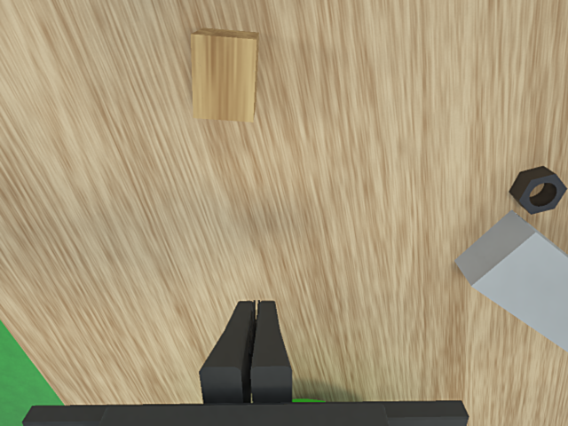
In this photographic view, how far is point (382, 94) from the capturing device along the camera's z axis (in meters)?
0.236

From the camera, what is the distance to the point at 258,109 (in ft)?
0.783

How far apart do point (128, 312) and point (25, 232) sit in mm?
93

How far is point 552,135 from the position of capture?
25.0cm

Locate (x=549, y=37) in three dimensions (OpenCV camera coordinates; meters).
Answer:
(0.147, -0.097, 0.222)

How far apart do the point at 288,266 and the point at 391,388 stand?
165 millimetres

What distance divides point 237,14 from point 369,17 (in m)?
0.071

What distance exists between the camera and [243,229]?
0.914 feet

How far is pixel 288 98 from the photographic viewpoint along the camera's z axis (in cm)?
23.6

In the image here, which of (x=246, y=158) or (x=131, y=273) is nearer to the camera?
(x=246, y=158)

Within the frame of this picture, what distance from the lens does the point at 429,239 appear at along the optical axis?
28.5 centimetres

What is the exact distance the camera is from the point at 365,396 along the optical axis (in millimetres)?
367

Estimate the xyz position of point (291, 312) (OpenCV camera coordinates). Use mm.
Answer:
(6, 78, 316)

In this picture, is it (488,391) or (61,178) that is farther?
(488,391)

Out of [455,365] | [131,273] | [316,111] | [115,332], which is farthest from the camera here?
[455,365]

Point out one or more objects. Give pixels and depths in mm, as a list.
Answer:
- nut [542, 197]: 264 mm
- block [224, 74]: 194 mm

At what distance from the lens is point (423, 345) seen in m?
0.337

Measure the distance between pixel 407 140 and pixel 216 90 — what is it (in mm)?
122
